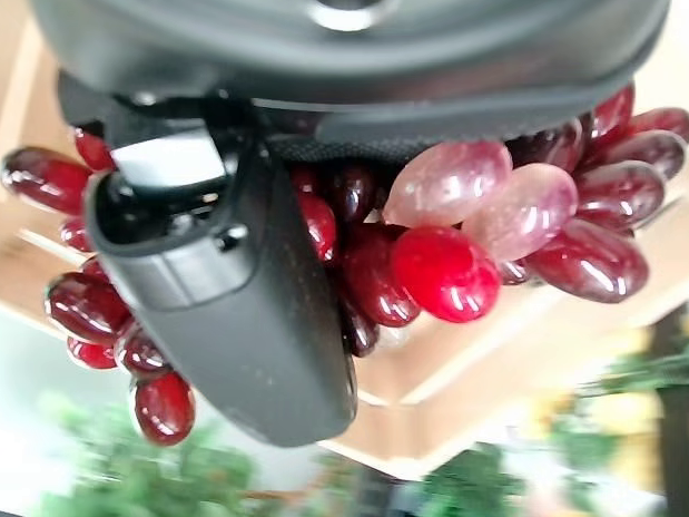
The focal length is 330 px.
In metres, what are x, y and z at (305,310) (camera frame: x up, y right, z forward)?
(-0.010, -0.008, 0.067)

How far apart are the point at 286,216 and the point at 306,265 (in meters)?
0.012

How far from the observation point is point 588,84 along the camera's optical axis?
0.050 meters

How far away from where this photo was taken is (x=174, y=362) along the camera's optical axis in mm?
63

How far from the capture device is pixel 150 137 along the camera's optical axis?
0.165 feet

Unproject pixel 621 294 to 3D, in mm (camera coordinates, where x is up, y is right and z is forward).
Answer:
(-9, 66, 81)

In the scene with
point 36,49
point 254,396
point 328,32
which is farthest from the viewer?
point 36,49

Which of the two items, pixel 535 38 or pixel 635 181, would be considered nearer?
pixel 535 38

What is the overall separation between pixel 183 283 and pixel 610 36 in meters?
0.068

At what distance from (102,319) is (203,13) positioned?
0.087 m

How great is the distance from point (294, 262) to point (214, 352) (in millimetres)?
22

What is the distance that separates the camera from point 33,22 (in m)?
0.164

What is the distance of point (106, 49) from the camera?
0.144 feet

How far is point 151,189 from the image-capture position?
54 millimetres

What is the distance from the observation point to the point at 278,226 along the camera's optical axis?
0.195 ft

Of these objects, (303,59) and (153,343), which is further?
(153,343)

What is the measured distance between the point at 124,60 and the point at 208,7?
0.015m

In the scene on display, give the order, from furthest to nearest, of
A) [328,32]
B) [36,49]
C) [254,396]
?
1. [36,49]
2. [254,396]
3. [328,32]

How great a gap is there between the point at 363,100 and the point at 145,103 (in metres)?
0.033

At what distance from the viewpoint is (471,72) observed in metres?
0.045

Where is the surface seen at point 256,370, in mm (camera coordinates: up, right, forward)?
(-22, -18, 66)

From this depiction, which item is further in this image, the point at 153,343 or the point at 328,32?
the point at 153,343

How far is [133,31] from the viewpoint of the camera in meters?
0.041
